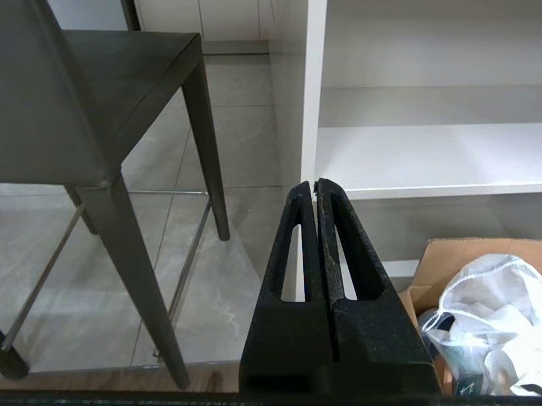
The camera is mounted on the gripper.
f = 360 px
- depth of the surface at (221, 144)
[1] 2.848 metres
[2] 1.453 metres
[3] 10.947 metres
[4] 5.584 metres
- [2]
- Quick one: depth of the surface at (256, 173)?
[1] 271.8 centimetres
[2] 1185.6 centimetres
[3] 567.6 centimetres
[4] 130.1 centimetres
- [4]
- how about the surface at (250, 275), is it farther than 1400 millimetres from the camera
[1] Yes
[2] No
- [2]
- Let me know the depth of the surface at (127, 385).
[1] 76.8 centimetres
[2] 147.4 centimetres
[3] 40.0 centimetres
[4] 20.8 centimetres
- [1]
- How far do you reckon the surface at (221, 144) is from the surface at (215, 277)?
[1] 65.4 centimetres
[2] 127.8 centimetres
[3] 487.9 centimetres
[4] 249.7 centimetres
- [1]
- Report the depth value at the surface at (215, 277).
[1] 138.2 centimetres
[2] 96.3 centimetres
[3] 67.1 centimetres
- [2]
